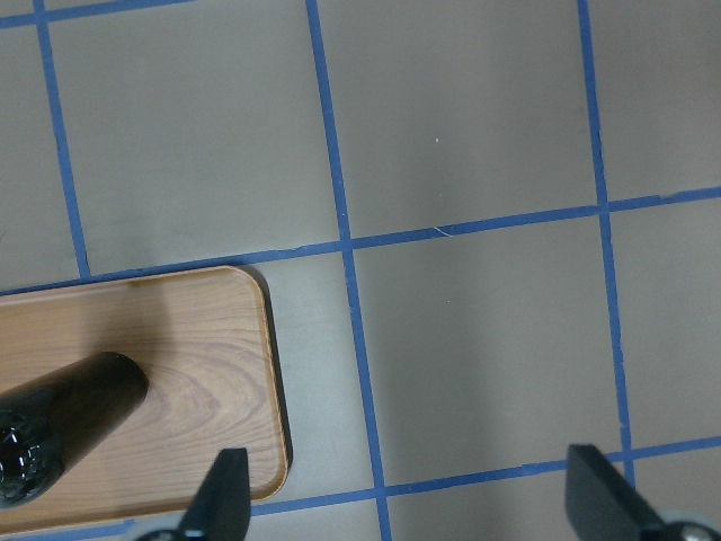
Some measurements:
To be in line with the bottle seen at column 59, row 414, the fingertips should slide 21.6 cm left.
To be level with the bottle seen at column 59, row 414, the gripper must still advance 17.8 cm.
I need to move sideways to line up with the tray seen at column 194, row 327, and the move is 17.3 cm left.
